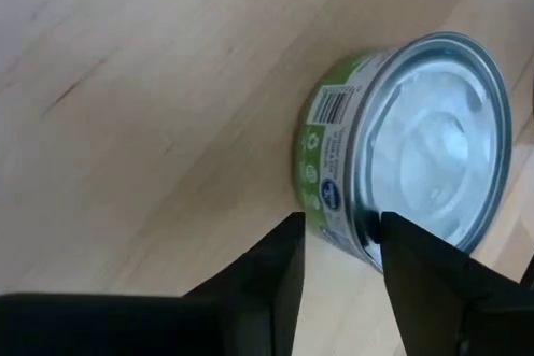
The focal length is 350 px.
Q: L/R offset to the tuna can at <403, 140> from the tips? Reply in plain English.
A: 2.2cm to the right.
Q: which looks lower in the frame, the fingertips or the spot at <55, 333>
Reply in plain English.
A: The spot at <55, 333> is lower in the frame.
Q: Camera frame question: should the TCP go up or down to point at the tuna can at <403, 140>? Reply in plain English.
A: Up, in the image.
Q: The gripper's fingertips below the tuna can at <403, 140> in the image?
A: Yes.
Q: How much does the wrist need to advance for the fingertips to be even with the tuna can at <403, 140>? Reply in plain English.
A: Close to 0.8cm.
